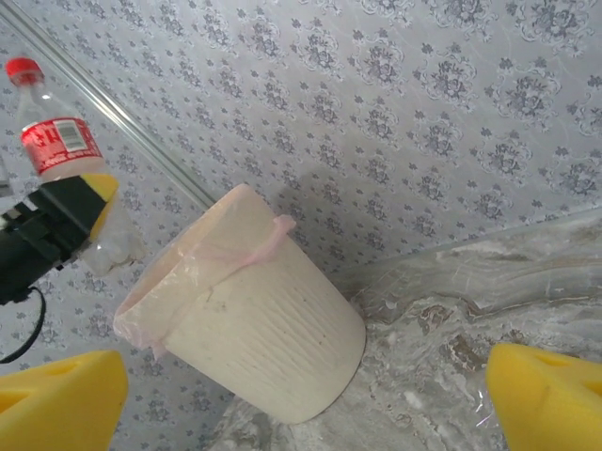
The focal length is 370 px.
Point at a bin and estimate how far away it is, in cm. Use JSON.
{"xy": [255, 318], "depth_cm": 46.2}
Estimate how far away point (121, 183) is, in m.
0.787
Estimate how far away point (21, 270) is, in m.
0.327
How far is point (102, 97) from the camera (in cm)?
79.3
